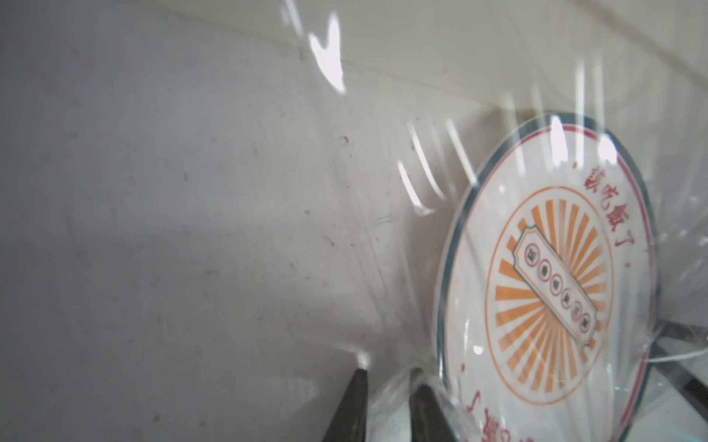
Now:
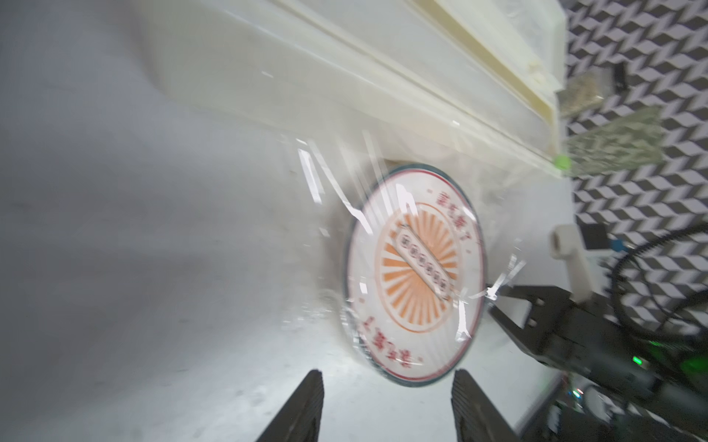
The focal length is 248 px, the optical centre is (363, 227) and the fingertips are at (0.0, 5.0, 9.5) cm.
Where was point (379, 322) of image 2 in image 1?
[489, 399]
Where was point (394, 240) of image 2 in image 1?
[515, 255]
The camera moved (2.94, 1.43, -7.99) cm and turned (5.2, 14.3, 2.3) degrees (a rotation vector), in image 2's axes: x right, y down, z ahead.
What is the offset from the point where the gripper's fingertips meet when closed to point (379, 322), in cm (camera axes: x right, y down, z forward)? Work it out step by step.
In image 1: (489, 399)
Lens distortion: small
Corrected for the turn = (489, 399) rotated by (-5.2, -14.3, -2.3) degrees = (431, 412)
Disparity in y = 412 - 322 = 90 px
Pixels from centre = 412 - 227 = 185 px
Depth = (focal length * move down - pixels from centre * move ahead) / disparity = (248 * 1.43 - 185 * (-7.99)) / 90 = (354.64 - (-1478.15)) / 90 = 1832.79 / 90 = 20.4 cm
Right of the camera ≈ 1.3 cm
Down from the camera ≈ 7.3 cm
Offset = (right, down, depth) - fingertips = (1.3, 7.3, 20.4) - (0.0, 5.0, 9.5) = (1.3, 2.3, 10.9) cm
Between the fingers? no
